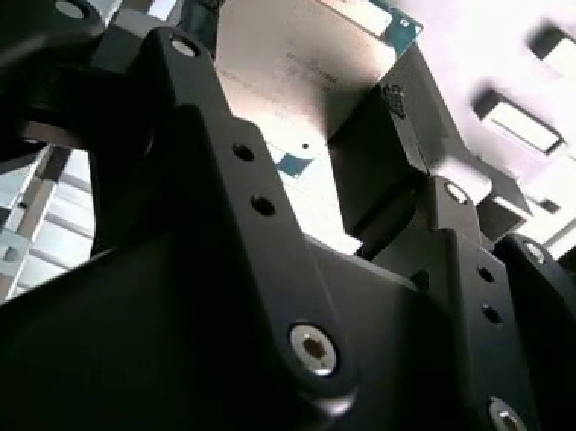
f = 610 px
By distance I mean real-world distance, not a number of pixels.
* **point (458, 289) / point (411, 210) distance:** 0.04 meters
* **foreground pick, point (411, 210) vs point (503, 324):** Point (503, 324)
* **more remote of point (458, 289) and point (266, 49):** Point (266, 49)
* **point (403, 163) observed depth:** 0.14 meters
* **distant one of point (409, 155), point (169, 49):** Point (409, 155)
